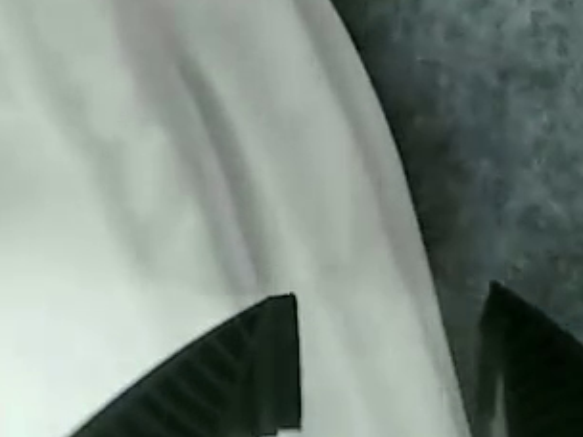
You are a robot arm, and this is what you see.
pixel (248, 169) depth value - 12.9 centimeters
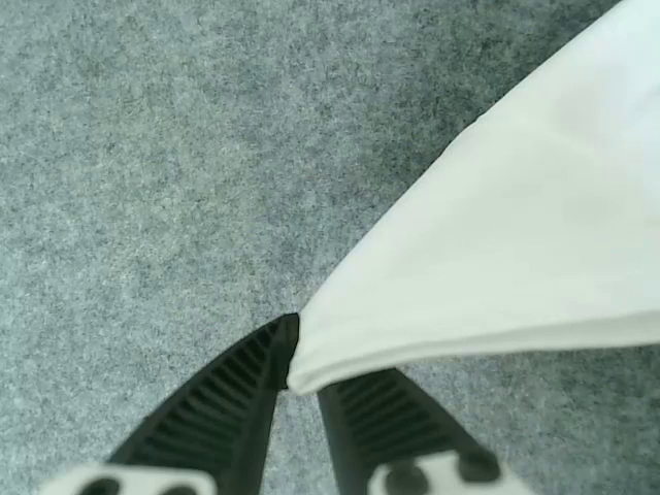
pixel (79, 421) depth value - 23.6 centimeters
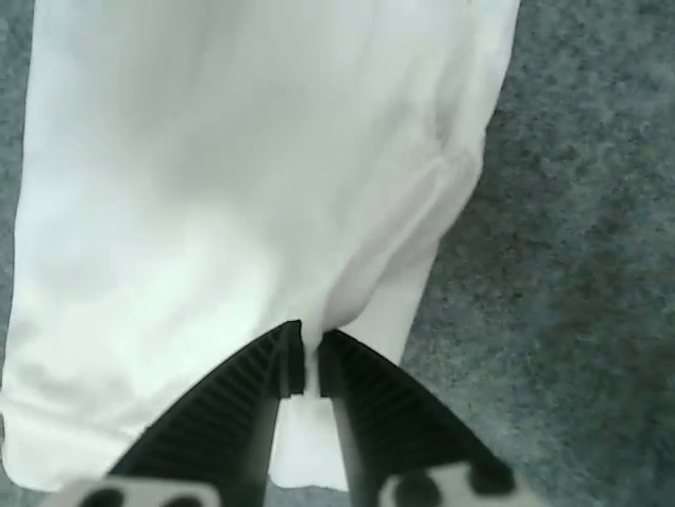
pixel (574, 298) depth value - 16.4 centimeters
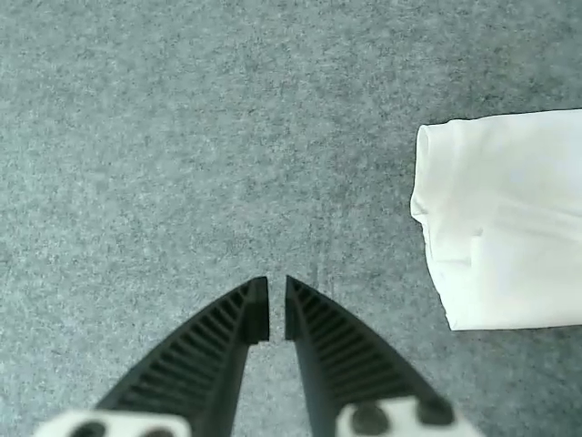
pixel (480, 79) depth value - 29.2 centimeters
